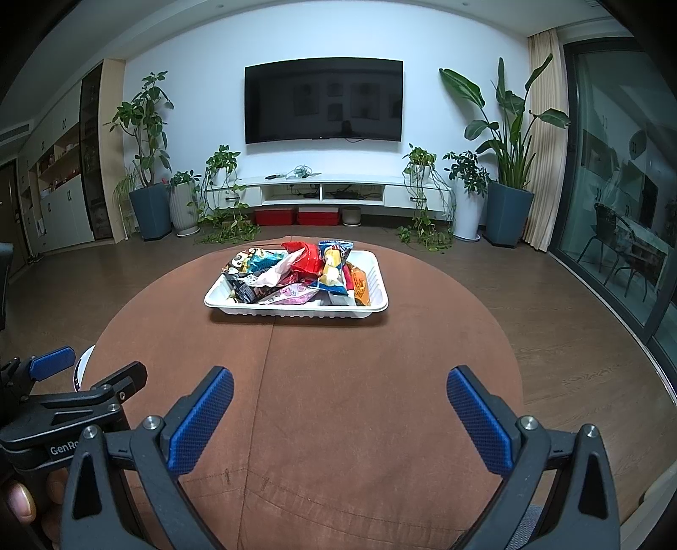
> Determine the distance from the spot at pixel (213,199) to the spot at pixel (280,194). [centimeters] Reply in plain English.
58cm
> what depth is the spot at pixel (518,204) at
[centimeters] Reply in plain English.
The camera is 163cm from the spot at pixel (518,204).
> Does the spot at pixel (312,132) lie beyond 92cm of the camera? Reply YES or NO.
YES
